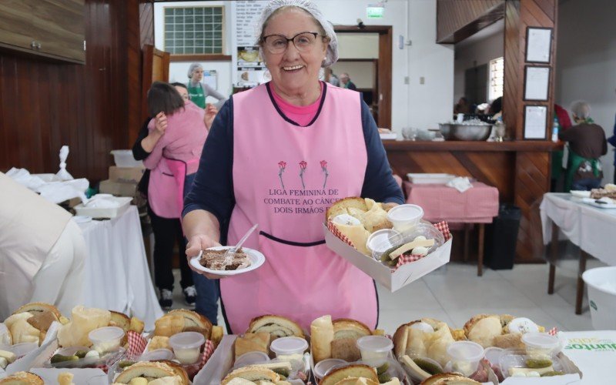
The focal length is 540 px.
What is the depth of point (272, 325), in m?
1.217
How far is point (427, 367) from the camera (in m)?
1.051
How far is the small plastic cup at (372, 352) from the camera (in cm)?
107.2
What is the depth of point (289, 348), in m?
1.121
